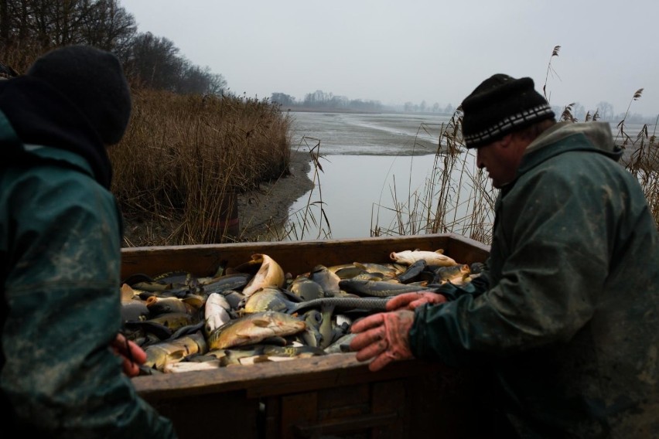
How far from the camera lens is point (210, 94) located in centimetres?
1280

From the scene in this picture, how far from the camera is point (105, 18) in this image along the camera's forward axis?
67.8 feet

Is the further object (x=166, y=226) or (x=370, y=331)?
(x=166, y=226)

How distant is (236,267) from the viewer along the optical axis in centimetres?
412

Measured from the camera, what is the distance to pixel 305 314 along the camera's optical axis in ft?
10.8

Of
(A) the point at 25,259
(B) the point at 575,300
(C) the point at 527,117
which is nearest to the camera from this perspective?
(A) the point at 25,259

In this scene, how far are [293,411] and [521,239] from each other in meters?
1.12

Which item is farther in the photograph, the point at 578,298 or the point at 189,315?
the point at 189,315

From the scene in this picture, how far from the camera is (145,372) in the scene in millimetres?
2408

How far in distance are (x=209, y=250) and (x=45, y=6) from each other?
15998mm

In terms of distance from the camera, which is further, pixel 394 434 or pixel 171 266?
pixel 171 266

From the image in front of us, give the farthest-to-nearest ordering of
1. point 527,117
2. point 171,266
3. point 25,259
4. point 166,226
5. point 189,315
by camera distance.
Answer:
point 166,226, point 171,266, point 189,315, point 527,117, point 25,259

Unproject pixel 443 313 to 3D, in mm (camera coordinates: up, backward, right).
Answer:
(-356, -2064, 432)

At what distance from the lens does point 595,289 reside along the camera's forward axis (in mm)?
1854

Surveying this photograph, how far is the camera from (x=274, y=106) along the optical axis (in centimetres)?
1455

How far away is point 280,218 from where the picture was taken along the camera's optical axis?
10.4 meters

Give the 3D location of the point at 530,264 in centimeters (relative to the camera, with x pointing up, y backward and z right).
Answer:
(-16, -189, 70)

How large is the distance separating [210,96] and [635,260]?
443 inches

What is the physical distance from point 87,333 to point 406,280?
9.63 feet

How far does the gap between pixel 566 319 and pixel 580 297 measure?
9 cm

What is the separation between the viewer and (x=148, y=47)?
39688 mm

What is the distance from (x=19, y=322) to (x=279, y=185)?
11399 millimetres

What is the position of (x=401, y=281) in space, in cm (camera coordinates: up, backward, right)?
(-46, -401, 53)
